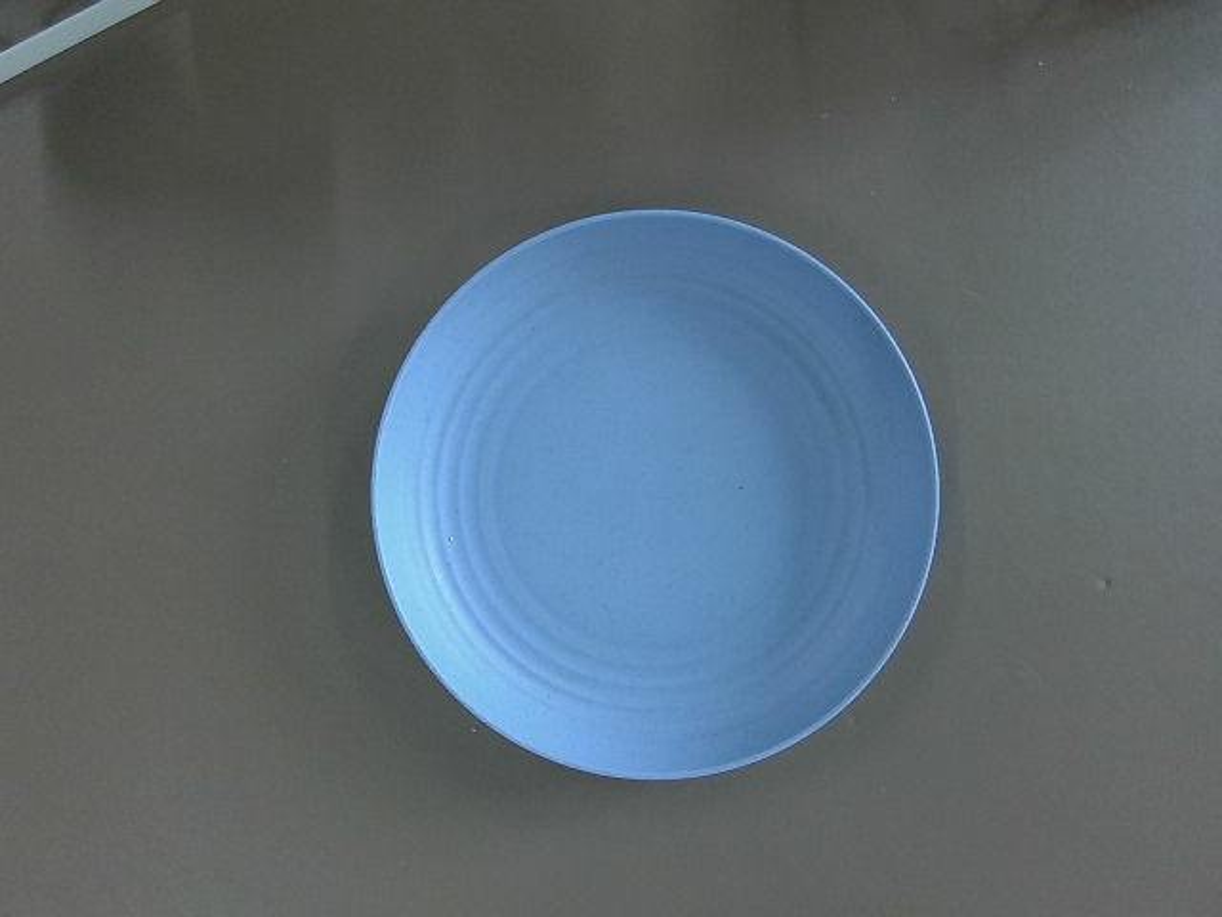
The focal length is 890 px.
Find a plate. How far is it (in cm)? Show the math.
Location: (655, 459)
Edge pixels: (655, 211), (655, 778)
Size in the image = 778 − 211 = 567 px
Physical size ≈ 22.8 cm
Depth = focal length × physical size ÷ size in the image = 890 × 22.8 ÷ 567 = 35.8 cm
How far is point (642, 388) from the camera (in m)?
0.378
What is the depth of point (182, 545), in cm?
37.1
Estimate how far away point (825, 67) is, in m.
0.389
